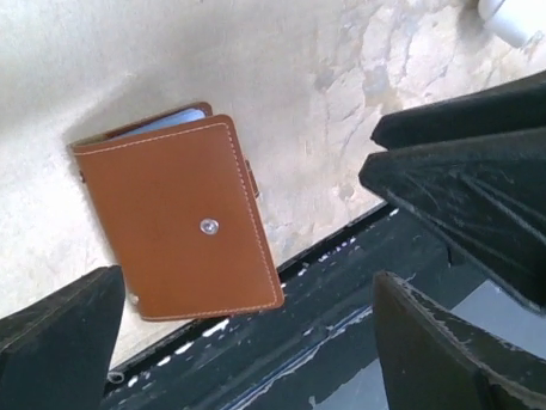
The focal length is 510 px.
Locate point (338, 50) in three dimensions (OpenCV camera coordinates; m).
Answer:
(0.041, -0.097, 0.320)

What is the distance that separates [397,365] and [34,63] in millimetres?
199

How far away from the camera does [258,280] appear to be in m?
0.258

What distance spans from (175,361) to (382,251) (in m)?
0.173

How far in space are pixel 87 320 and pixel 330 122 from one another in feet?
0.790

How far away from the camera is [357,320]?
0.387 m

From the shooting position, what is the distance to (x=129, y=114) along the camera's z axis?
0.257 metres

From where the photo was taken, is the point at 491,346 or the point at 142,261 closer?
the point at 491,346

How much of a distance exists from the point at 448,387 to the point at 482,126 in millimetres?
139

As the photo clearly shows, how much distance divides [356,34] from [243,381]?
0.782ft

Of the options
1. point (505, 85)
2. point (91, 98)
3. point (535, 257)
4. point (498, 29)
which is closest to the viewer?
point (535, 257)

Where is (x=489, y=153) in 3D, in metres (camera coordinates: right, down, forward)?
(0.070, -0.017, 0.166)

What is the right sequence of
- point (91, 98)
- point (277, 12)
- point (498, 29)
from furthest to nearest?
point (498, 29) > point (277, 12) > point (91, 98)

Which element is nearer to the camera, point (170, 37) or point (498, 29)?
point (170, 37)

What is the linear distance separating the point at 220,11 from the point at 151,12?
3.9 cm

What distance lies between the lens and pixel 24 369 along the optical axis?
88 mm

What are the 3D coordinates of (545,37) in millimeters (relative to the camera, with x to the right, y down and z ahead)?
(238, -146, 442)

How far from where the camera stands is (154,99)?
262mm

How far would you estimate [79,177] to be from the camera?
251 millimetres

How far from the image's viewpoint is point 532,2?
34.9 centimetres

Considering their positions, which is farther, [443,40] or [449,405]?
[443,40]

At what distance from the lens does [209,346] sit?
0.320 metres

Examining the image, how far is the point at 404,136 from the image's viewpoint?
0.212m
